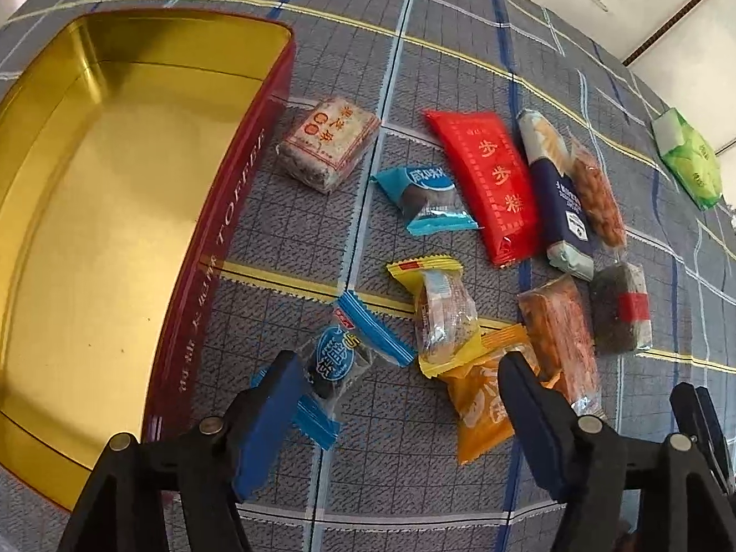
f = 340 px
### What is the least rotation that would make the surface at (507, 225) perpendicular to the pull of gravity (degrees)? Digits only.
8

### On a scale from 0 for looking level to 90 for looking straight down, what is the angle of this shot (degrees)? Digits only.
70

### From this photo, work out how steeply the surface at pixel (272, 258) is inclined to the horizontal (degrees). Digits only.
0

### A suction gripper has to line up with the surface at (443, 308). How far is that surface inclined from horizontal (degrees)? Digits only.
13

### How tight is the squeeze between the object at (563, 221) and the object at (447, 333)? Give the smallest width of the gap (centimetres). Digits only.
6

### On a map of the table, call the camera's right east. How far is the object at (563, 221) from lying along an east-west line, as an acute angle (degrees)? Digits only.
82

